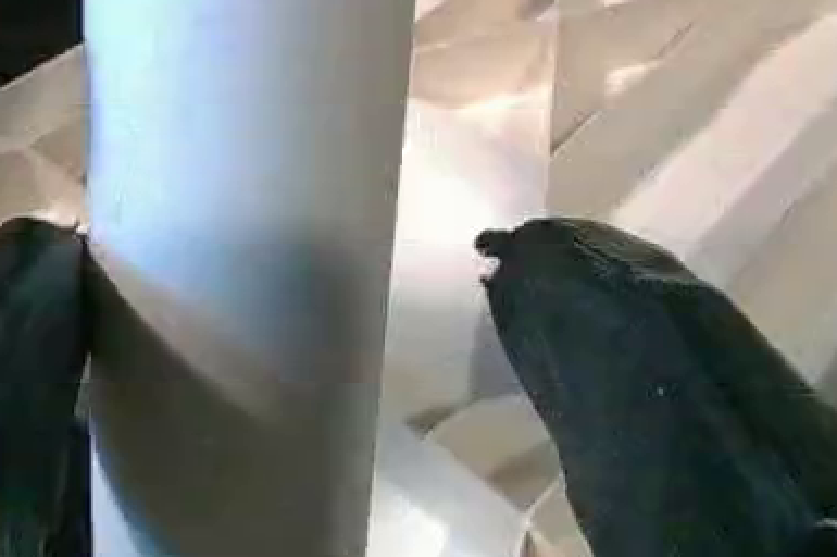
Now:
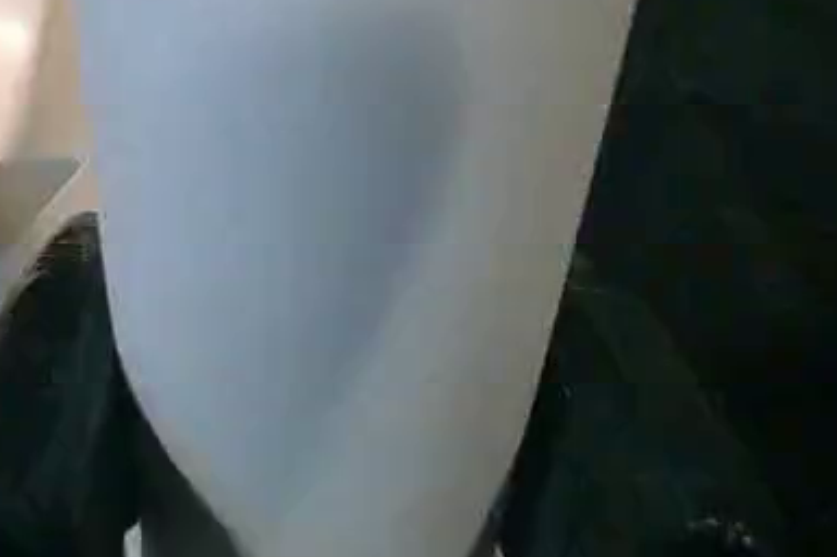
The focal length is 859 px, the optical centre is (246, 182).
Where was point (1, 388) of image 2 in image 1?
on the gripper
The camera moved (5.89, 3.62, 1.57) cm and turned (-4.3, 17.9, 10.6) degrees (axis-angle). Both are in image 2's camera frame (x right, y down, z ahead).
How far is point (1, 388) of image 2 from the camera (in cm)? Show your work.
Match in image 1: it moves with the camera, so can't triangulate
Depth by eye ≈ 6.5 cm
